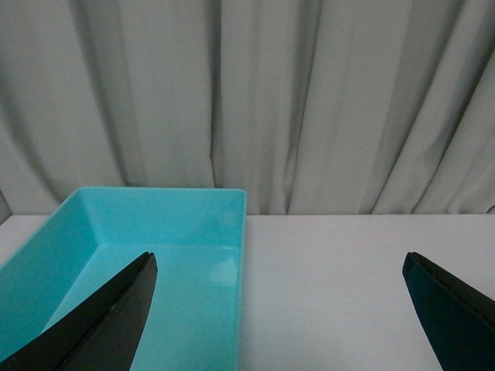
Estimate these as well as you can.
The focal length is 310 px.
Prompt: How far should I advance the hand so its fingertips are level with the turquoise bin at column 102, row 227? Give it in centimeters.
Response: Around 30.0 centimeters.

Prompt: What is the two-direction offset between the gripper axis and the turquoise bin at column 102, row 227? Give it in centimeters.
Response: Left: 22.9 centimeters; down: 21.4 centimeters.

